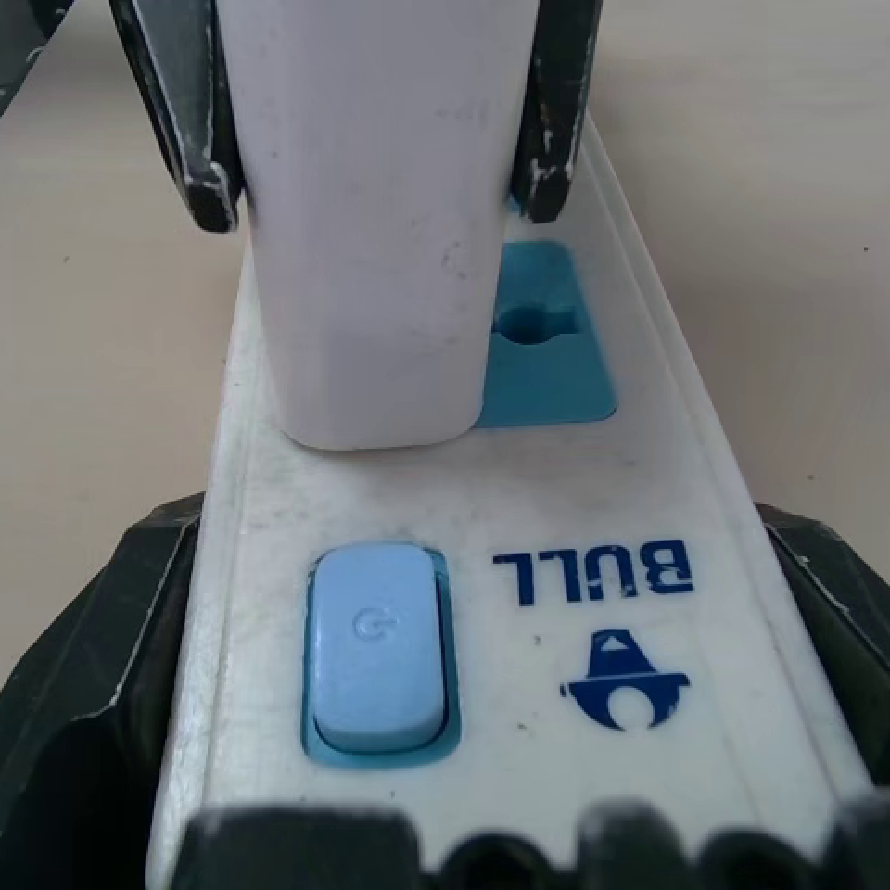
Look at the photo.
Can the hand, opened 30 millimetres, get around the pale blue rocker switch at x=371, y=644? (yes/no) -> Yes.
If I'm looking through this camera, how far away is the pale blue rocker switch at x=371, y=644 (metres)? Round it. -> 0.07 metres.
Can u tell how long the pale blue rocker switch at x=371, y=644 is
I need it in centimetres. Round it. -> 2 centimetres.
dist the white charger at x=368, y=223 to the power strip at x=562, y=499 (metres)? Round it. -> 0.03 metres.
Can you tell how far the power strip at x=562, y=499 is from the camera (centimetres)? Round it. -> 8 centimetres.
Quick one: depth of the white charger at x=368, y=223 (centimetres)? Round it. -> 6 centimetres.
